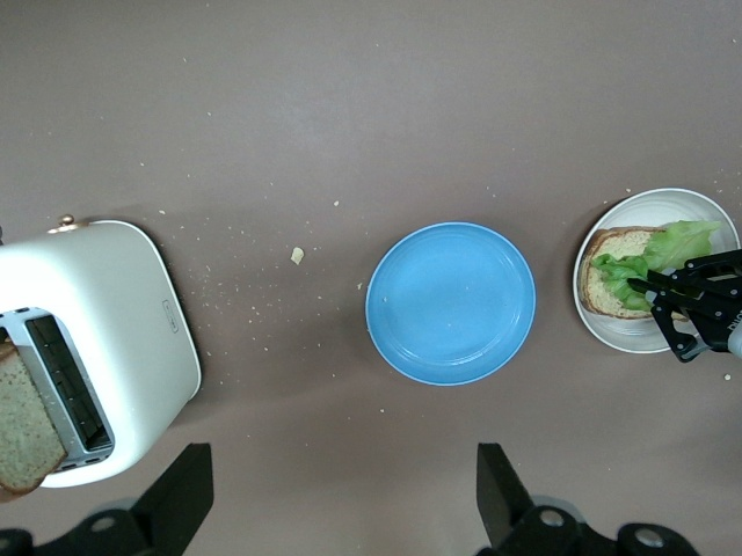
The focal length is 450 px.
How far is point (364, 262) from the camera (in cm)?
52.6
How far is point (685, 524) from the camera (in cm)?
63.3
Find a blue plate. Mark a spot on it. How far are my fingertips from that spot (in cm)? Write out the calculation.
Where the fingertips would meet: at (346, 452), depth ≈ 16.4 cm
Blue plate: at (452, 292), depth ≈ 53.4 cm
Ahead = object depth − fingertip depth = 53.4 − 16.4 = 37.0 cm
Right of the fingertips ≈ 10.3 cm
Down from the fingertips ≈ -5.1 cm
Total distance = √(ahead² + right² + down²) = √(37.0² + 10.3² + (-5.1)²) = 38.7 cm
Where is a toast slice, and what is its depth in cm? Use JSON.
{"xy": [31, 448], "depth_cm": 36.4}
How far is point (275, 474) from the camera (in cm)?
59.3
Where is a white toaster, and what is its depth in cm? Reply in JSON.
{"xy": [94, 321], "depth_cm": 37.2}
